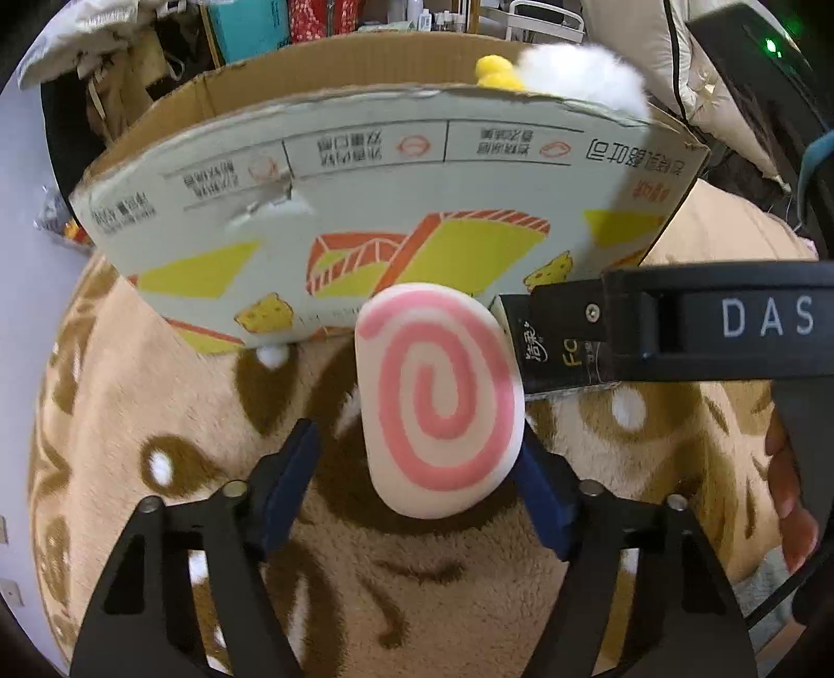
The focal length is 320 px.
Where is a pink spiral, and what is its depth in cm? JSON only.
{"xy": [443, 407], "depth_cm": 9.4}
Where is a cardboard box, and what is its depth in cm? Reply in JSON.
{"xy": [365, 183], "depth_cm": 7.9}
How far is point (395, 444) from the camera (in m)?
0.09
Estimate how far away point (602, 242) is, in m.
0.12
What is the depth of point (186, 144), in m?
0.05
